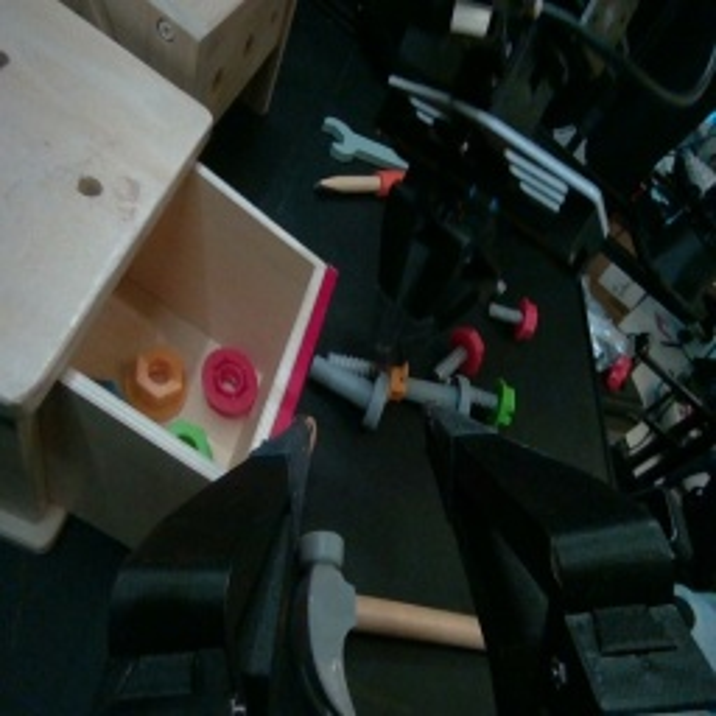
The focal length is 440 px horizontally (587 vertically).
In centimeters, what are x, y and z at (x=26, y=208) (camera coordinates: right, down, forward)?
(-11.9, -4.1, 15.6)

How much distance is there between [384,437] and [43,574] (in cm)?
21.5

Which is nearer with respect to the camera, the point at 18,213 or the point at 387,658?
the point at 18,213

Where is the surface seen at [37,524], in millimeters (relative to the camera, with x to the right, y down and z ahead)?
(-151, 58, 205)

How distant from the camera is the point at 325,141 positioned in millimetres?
469

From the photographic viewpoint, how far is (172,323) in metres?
0.287

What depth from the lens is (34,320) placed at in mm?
141

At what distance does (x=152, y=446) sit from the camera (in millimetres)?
158

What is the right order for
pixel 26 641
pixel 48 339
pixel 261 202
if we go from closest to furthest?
1. pixel 48 339
2. pixel 26 641
3. pixel 261 202

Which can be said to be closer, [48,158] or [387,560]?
[48,158]

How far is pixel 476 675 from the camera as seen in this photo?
0.284m

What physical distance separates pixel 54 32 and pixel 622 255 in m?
0.720

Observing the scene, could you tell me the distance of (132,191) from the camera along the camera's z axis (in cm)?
17.9

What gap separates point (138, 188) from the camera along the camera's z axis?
181mm

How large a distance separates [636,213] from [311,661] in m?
0.687

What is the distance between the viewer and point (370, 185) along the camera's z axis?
0.456 meters

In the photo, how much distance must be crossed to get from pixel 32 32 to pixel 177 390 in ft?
0.469
